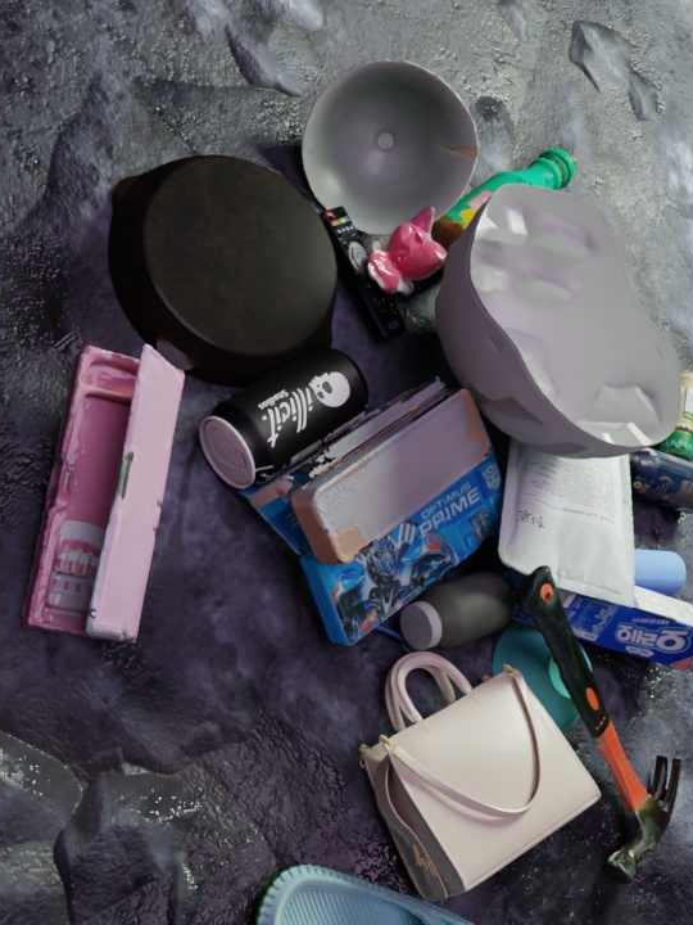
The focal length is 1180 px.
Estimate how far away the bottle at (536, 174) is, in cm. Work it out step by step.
Edges: (430, 233), (573, 159)
Real size ≈ 17.3 cm
Size in pixels = √((573 − 430)² + (233 − 159)²) = 161 px
Depth = focal length × real size ÷ size in pixels = 1180 × 17.3 ÷ 161 = 126.8 cm
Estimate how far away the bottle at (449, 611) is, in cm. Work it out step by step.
Edges: (401, 634), (512, 592)
Real size ≈ 11.2 cm
Size in pixels = √((512 − 401)² + (634 − 592)²) = 119 px
Depth = focal length × real size ÷ size in pixels = 1180 × 11.2 ÷ 119 = 111.1 cm
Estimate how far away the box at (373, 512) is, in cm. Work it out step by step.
Edges: (300, 565), (492, 448)
Real size ≈ 20.9 cm
Size in pixels = √((492 − 300)² + (565 − 448)²) = 225 px
Depth = focal length × real size ÷ size in pixels = 1180 × 20.9 ÷ 225 = 109.6 cm
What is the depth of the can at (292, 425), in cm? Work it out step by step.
Edges: (208, 463), (359, 368)
Real size ≈ 16.0 cm
Size in pixels = √((359 − 208)² + (463 − 368)²) = 178 px
Depth = focal length × real size ÷ size in pixels = 1180 × 16.0 ÷ 178 = 106.1 cm
